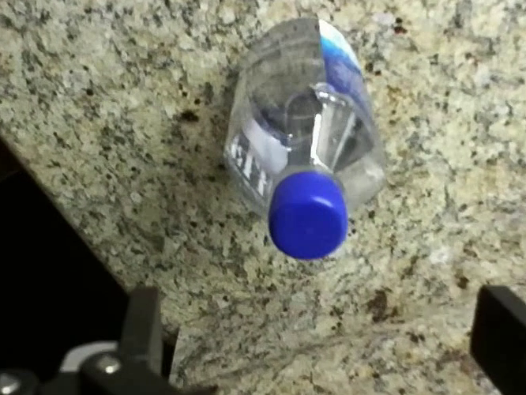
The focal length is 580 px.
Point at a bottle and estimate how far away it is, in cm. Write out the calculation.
Pixel: (306, 142)
Opposite edges: (226, 159), (373, 122)
Size in pixels = sqrt((373 - 226)**2 + (159 - 122)**2) = 152 px
Real size ~ 6.7 cm
Depth = focal length * real size / size in pixels = 580 * 6.7 / 152 = 25.6 cm
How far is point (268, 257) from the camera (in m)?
0.447
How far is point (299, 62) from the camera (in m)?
0.274
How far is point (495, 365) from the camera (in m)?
0.150
